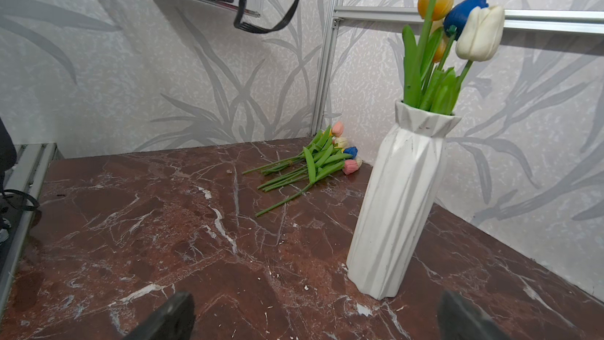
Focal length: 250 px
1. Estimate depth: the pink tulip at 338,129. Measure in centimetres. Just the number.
75.1
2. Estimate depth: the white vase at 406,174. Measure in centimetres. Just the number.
27.9
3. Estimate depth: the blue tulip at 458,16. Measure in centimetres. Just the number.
25.0
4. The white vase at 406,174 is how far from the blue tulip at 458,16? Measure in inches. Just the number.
6.2
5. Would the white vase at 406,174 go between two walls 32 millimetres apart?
no
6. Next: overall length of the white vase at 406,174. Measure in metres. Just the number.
0.238
